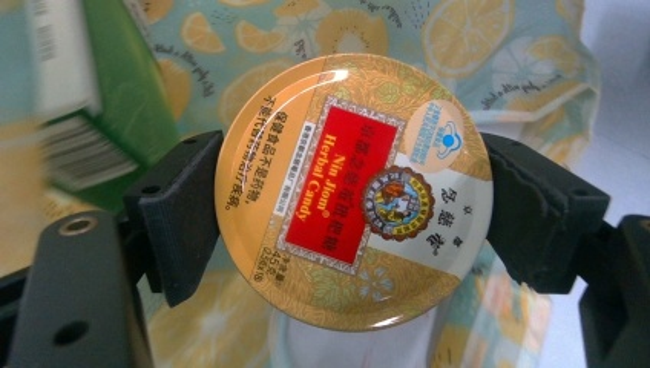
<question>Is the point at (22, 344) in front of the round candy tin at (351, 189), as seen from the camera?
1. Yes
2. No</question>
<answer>1</answer>
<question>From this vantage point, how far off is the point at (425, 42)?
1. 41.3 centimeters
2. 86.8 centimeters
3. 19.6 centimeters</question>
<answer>3</answer>
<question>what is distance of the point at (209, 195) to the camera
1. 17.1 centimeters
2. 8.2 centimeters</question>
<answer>2</answer>
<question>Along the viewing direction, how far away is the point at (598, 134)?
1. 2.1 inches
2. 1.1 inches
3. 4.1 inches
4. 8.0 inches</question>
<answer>4</answer>
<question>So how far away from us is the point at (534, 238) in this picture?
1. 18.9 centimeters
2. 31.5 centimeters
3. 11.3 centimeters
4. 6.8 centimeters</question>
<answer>4</answer>
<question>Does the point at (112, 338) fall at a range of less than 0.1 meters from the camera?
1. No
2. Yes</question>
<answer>2</answer>
